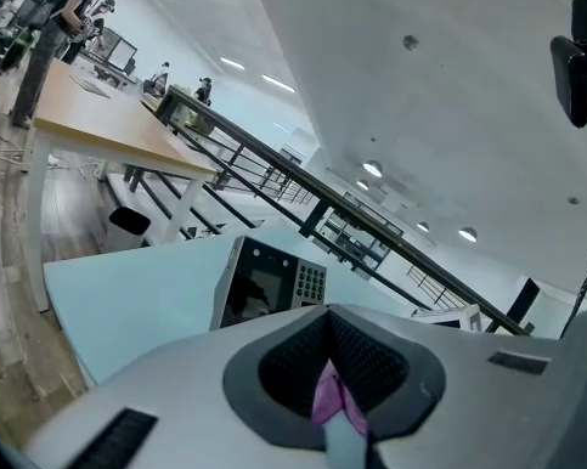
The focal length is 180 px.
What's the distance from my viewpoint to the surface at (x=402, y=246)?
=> 0.828 meters
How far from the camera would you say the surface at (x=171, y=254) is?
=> 0.280 meters
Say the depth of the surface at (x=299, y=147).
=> 5.502 meters
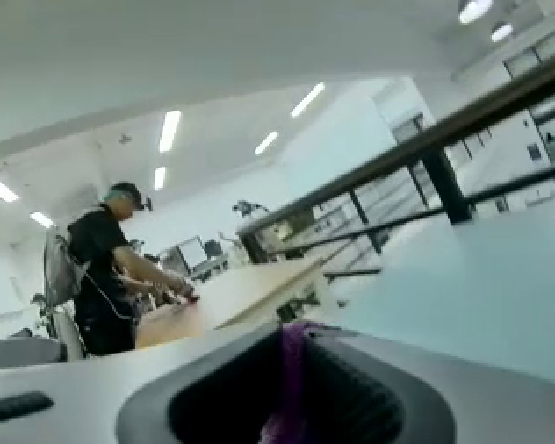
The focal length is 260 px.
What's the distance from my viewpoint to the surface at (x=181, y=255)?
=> 4.103 meters
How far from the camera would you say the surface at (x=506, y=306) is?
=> 0.279 meters
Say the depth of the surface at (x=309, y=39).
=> 2.644 meters
